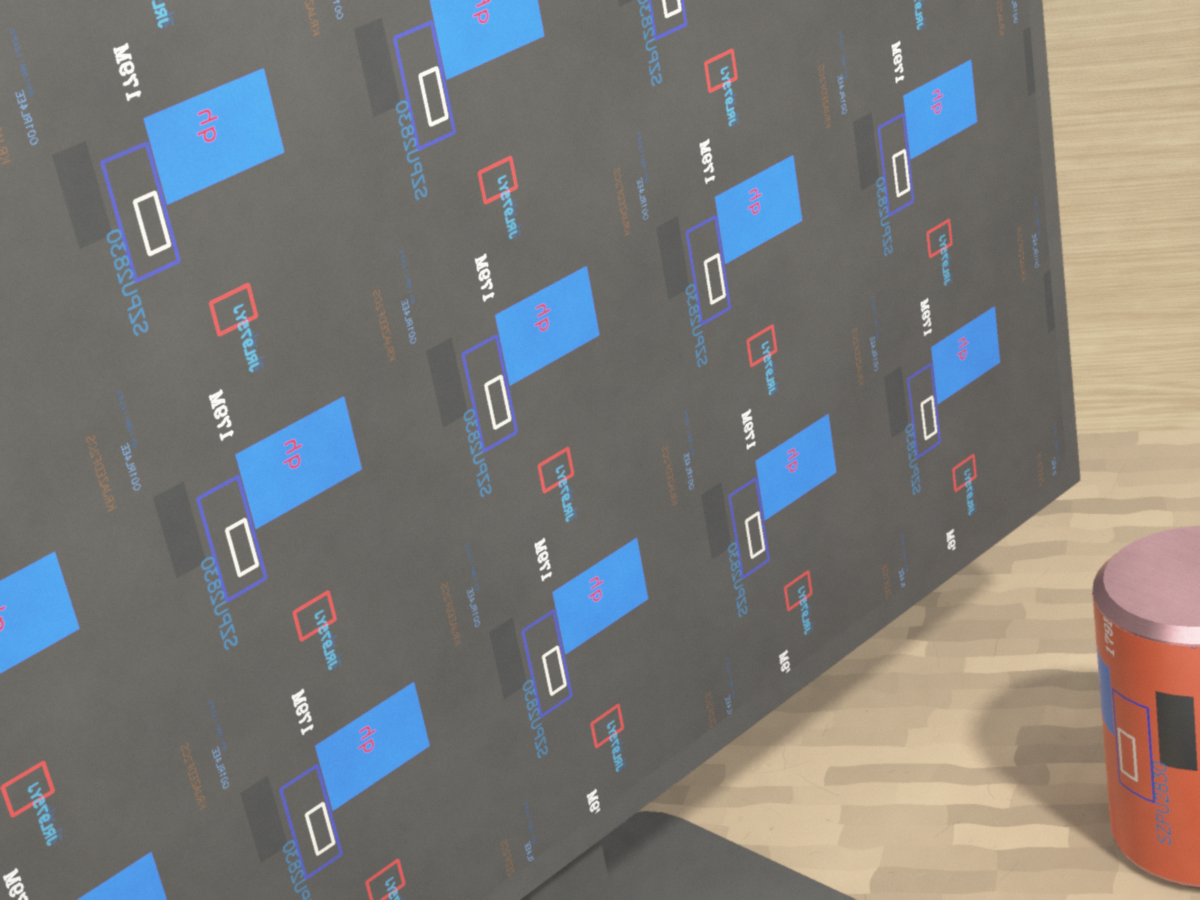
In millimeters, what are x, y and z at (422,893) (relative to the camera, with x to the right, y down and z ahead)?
(-54, 135, 682)

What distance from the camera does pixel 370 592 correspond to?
64.0 cm

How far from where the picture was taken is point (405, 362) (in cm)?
63.0

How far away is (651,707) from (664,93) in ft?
0.662

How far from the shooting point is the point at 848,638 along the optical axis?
0.806 m

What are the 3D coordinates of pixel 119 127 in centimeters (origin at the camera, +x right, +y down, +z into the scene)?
(-11.8, -7.9, 54.9)

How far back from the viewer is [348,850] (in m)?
0.657

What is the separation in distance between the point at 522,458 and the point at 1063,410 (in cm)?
28.6

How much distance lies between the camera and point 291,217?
1.939 ft

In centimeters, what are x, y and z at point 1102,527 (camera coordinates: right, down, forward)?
(22.8, 3.5, 101.8)

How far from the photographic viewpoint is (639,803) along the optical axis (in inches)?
29.33

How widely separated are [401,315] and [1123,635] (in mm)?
284

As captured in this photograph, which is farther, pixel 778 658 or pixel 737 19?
pixel 778 658

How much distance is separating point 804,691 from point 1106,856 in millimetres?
167

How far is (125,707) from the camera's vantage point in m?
0.589

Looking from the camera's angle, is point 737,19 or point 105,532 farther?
point 737,19

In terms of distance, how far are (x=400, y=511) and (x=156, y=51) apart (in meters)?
0.155

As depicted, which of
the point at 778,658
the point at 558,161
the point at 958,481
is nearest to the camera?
the point at 558,161

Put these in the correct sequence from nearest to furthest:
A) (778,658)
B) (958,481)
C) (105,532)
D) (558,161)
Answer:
(105,532), (558,161), (778,658), (958,481)

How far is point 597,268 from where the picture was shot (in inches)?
26.56

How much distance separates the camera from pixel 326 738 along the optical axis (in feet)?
2.102

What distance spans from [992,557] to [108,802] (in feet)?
1.711

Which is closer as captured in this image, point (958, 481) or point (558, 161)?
point (558, 161)
